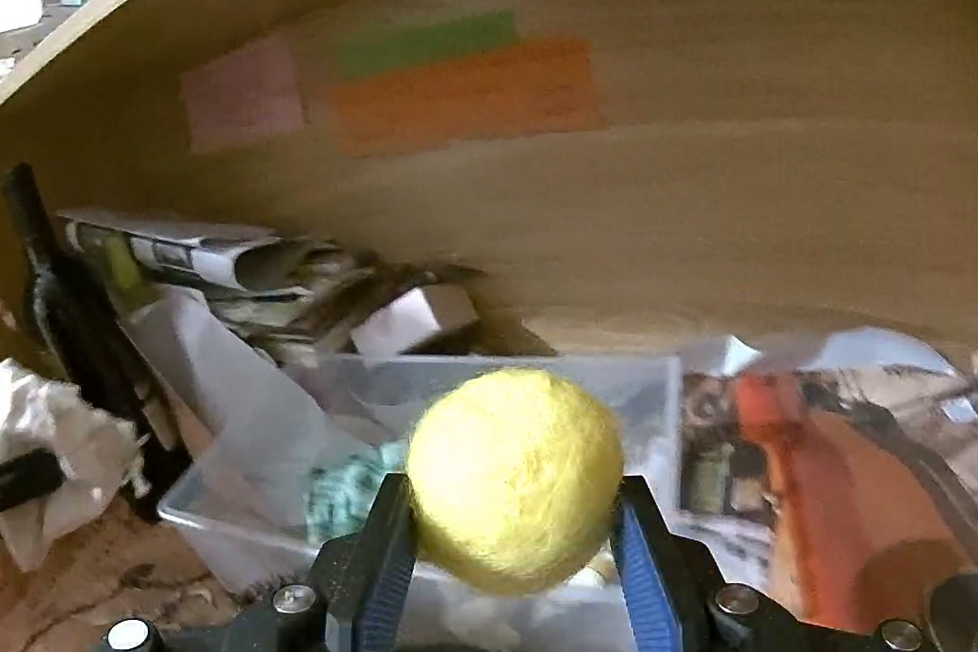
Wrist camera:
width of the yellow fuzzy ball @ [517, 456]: 0.042 m
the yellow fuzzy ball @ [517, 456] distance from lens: 0.104 m
